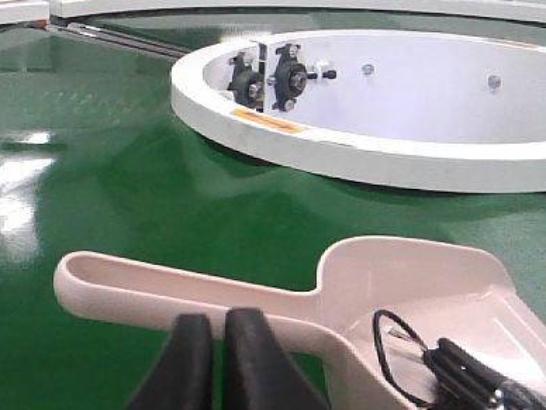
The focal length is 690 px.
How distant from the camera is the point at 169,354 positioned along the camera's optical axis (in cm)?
11.3

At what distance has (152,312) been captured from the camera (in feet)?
0.94

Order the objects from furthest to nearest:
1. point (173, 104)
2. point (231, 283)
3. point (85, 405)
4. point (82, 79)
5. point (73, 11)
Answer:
point (73, 11) > point (82, 79) > point (173, 104) > point (85, 405) > point (231, 283)

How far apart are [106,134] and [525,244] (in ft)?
1.38

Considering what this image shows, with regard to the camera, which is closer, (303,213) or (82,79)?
(303,213)

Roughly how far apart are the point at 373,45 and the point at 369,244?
79.6 cm

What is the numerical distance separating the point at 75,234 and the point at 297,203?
0.621ft

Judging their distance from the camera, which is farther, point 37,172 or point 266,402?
point 37,172

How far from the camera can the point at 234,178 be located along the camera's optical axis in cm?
63.7

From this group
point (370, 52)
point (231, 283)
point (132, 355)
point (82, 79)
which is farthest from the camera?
point (370, 52)

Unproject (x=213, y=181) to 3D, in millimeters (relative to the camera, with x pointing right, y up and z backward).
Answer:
(-55, 22, -627)

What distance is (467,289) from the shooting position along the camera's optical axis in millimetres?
465

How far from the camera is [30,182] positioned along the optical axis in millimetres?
596

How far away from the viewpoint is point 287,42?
1081 millimetres

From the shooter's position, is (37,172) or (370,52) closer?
(37,172)

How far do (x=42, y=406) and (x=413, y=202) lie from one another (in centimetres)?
36.9

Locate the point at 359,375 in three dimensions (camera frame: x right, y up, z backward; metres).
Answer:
(0.035, -0.071, -0.295)

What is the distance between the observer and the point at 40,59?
102.5cm

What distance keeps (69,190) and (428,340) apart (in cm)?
32.6

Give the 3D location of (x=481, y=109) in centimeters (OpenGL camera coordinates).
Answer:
(33.1, 15.3, -114.1)

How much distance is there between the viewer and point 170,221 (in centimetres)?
54.6

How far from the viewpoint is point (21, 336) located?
0.39 metres

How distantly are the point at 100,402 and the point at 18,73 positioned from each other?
2.324 ft
